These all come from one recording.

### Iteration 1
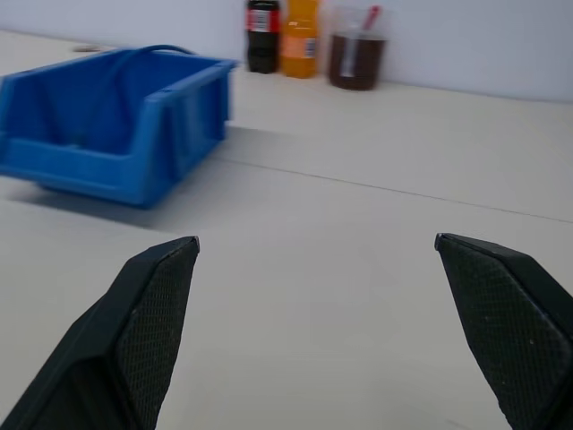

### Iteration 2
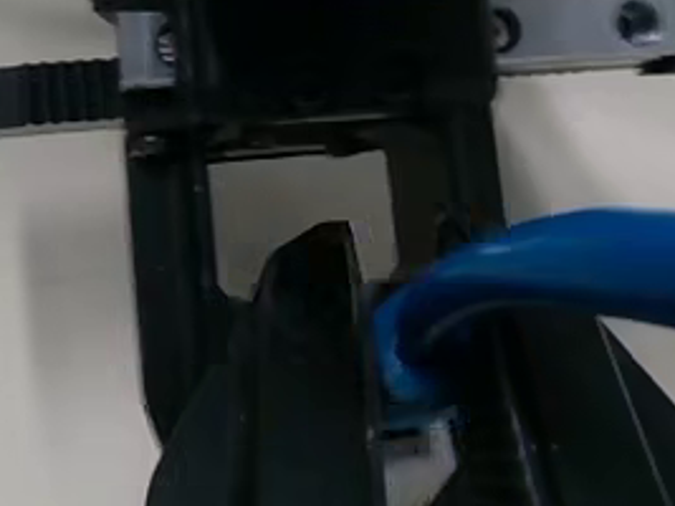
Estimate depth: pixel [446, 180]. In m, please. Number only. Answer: 0.127
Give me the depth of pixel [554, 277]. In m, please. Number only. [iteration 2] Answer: 0.062
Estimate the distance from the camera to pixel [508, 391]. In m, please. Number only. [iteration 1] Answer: 0.071
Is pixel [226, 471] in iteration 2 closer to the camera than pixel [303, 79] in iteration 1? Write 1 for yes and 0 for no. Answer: 1
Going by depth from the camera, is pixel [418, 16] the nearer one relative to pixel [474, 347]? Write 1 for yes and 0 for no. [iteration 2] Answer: 0
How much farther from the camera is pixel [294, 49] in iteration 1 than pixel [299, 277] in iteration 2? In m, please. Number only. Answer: 0.519
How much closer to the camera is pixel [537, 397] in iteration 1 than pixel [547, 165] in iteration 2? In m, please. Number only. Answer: 0.132
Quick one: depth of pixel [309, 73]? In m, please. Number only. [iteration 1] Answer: 0.625
